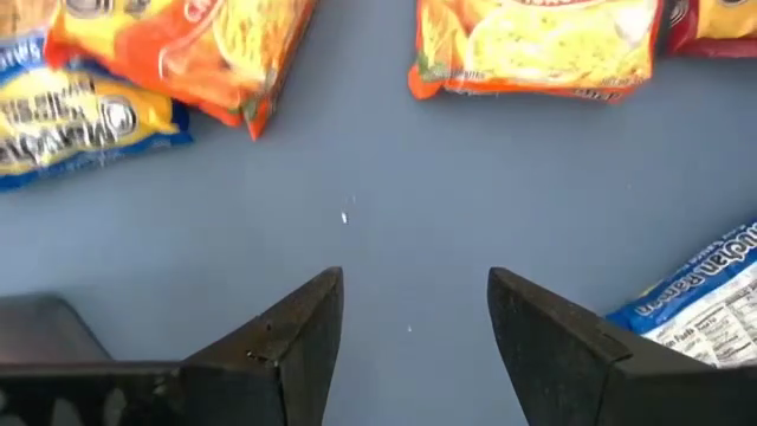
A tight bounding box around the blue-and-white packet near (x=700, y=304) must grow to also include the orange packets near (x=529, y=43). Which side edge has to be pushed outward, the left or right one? Left.
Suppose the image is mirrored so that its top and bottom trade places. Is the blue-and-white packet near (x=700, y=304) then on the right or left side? Right.
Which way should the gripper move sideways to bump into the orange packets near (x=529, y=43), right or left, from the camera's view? Right.
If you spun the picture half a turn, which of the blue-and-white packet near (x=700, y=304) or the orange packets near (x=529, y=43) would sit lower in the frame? The orange packets.
